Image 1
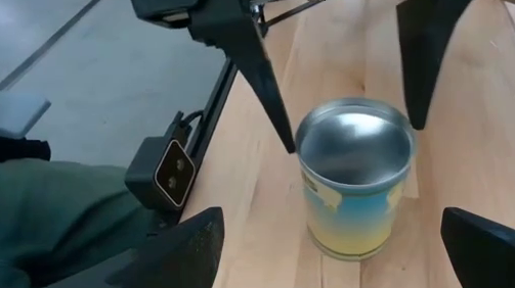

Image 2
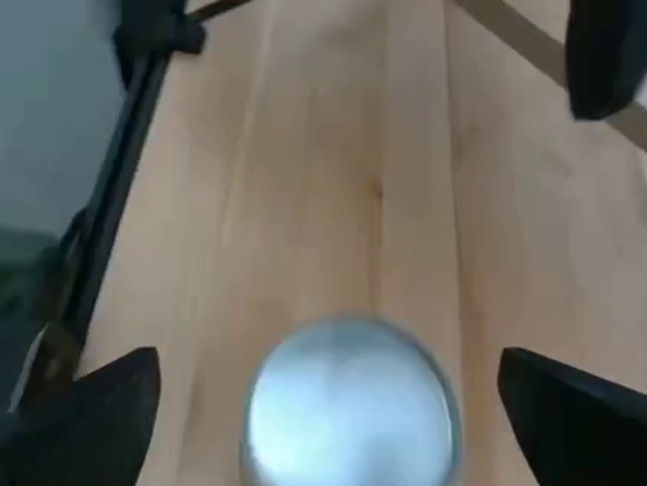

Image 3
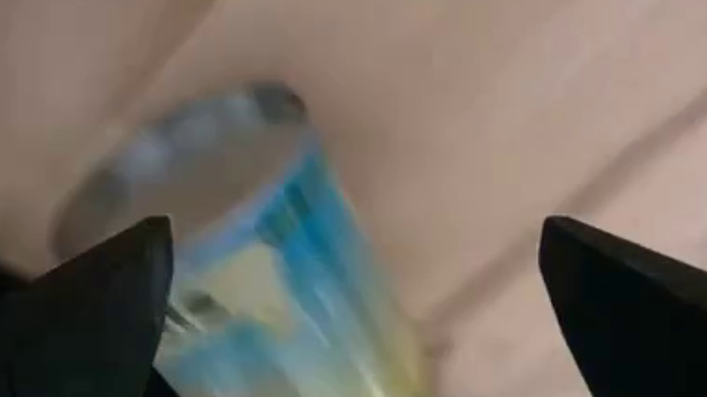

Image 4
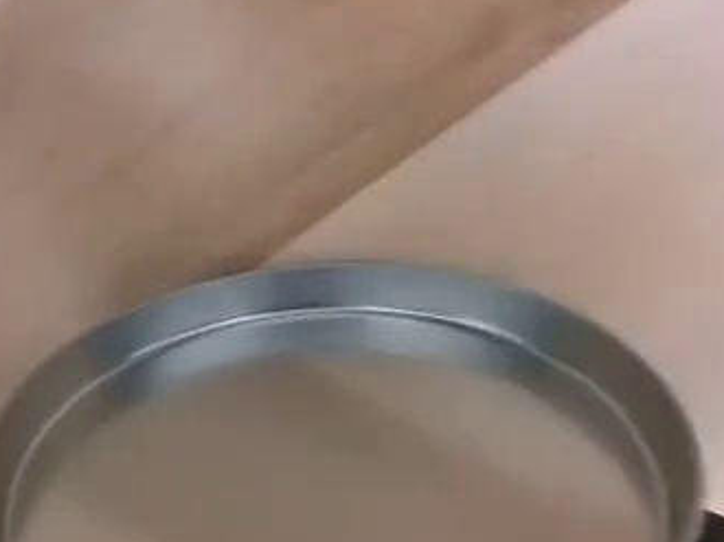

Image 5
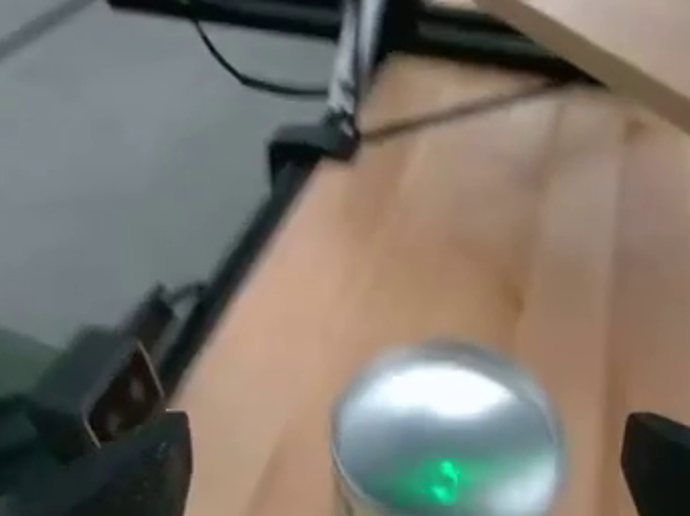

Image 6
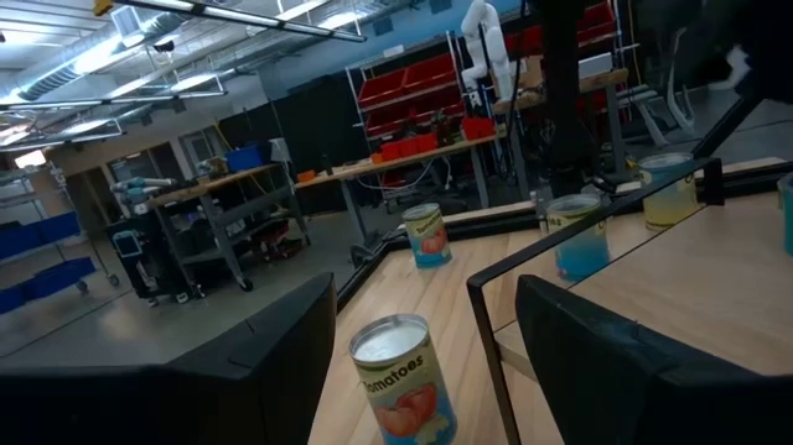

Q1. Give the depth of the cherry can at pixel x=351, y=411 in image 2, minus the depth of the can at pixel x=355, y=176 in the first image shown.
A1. -2.3 centimeters

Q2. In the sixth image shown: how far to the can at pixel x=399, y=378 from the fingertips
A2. 21.5 centimeters

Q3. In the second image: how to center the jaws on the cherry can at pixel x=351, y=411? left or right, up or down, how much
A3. right: 0.8 centimeters / down: 3.3 centimeters

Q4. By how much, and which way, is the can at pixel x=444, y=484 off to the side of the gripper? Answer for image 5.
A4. right: 1.3 centimeters

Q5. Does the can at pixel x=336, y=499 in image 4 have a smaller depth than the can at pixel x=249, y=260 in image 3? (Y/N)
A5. Y

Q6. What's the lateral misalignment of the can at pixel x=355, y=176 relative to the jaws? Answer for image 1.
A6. right: 1.5 centimeters

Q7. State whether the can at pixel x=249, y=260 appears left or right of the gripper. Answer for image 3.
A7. left

